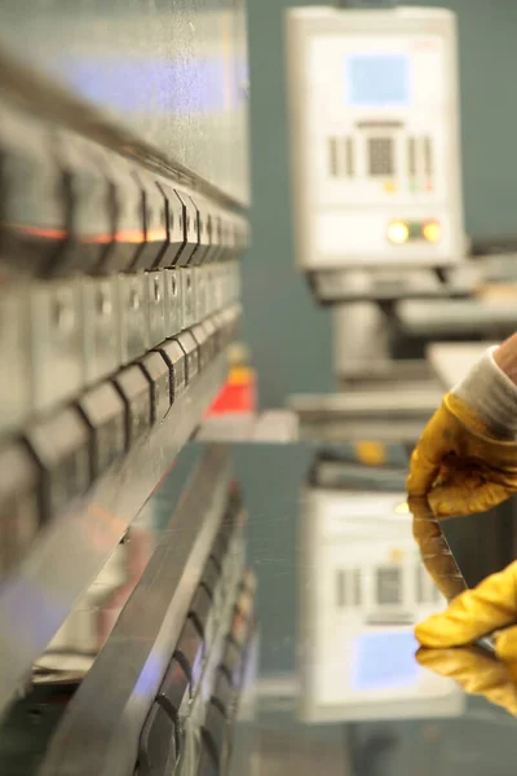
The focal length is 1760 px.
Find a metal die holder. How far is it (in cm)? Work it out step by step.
Position in the image: (83, 204)
Edges: (76, 135), (87, 272)
Apparent size = sqrt((87 - 76)^2 + (272 - 135)^2) = 137 px
Physical size: about 13.0 cm
Depth = focal length * physical size / apparent size = 1760 * 13.0 / 137 = 167.0 cm
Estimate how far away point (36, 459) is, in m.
1.545
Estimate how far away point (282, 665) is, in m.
1.992
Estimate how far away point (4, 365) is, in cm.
152.9
